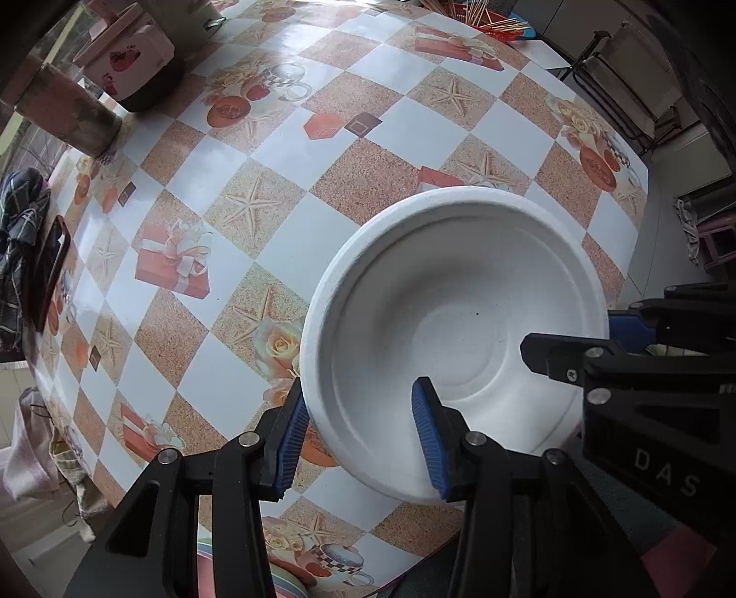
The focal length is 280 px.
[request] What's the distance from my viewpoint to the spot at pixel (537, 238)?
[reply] 90mm
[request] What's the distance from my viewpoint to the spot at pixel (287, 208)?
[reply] 180mm
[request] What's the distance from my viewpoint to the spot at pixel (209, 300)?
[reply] 181mm
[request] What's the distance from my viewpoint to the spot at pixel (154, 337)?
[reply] 181mm
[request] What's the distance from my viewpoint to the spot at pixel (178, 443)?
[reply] 180mm
